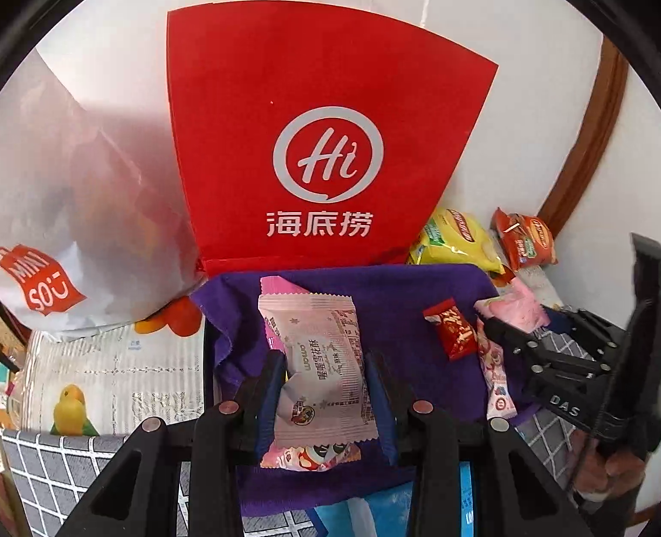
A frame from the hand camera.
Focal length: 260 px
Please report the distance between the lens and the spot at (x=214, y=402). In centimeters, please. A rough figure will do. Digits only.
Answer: 17
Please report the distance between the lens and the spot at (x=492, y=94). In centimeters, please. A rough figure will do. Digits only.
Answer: 27
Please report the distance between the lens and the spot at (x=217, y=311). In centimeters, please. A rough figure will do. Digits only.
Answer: 21
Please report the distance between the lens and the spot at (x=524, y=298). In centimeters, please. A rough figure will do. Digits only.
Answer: 18
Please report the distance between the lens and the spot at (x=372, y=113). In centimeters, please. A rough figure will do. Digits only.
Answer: 16
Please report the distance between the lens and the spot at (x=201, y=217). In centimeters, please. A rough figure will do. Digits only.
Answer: 20
